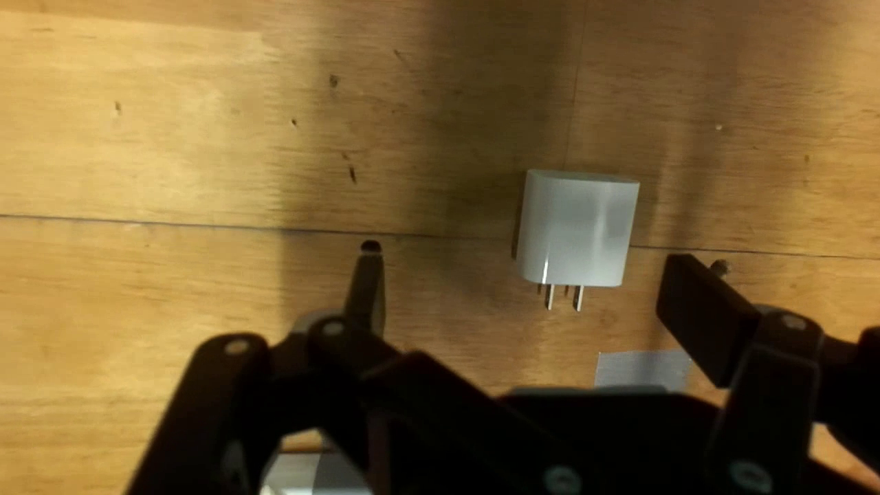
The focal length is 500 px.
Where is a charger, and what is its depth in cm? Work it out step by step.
Pixel: (577, 230)
Opposite edges: (563, 286), (582, 173)
Apparent span = sqrt((582 - 563)**2 + (286 - 173)**2) = 115 px
Actual span ~ 4.6 cm
Distance from the camera = focal length * actual span / apparent span = 500 * 4.6 / 115 = 20.0 cm
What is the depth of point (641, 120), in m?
0.22
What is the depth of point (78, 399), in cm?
22.8
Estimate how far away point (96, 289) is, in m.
0.22
